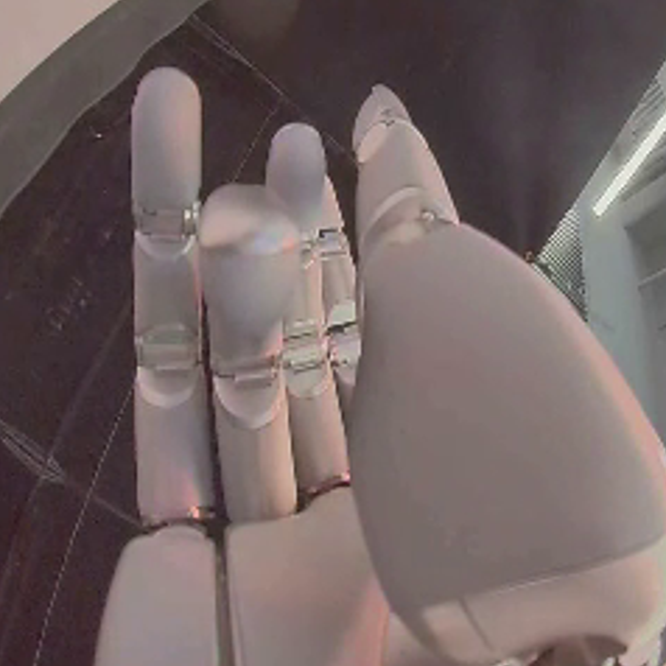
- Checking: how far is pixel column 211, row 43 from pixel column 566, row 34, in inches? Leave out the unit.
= 39.9
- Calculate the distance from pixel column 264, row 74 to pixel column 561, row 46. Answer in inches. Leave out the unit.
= 34.9
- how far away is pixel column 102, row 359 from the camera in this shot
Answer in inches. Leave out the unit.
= 28.0
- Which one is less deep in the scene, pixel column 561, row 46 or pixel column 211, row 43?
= pixel column 211, row 43
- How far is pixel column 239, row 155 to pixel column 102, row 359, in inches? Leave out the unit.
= 17.8
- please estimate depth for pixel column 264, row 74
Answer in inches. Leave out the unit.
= 32.6
